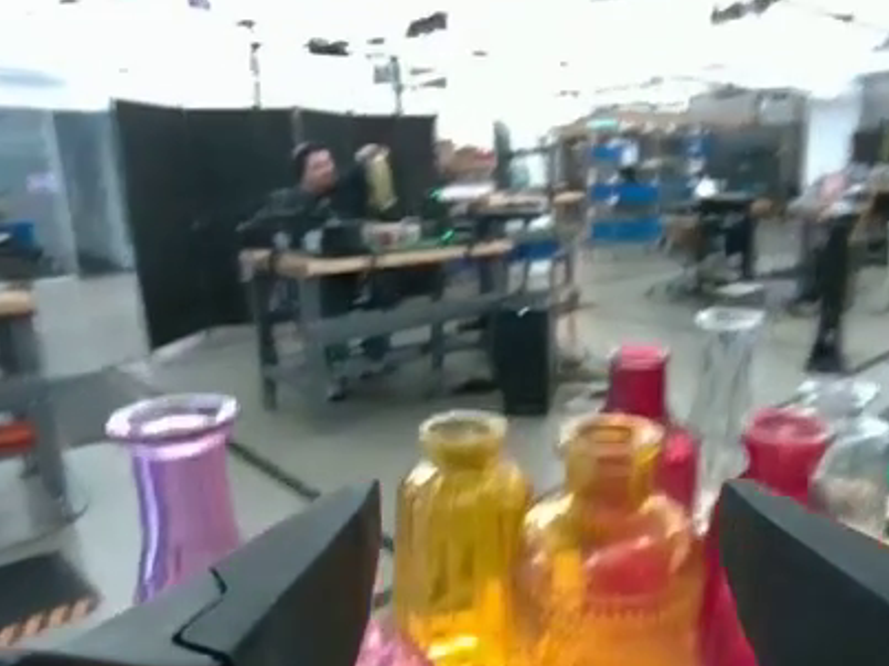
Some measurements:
Operator: Is moving the gripper left a move toward the yellow vase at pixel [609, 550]?
Robot: no
Operator: Which vertical direction, in this photo, should the gripper move to close the distance between itself and the yellow vase?
Robot: down
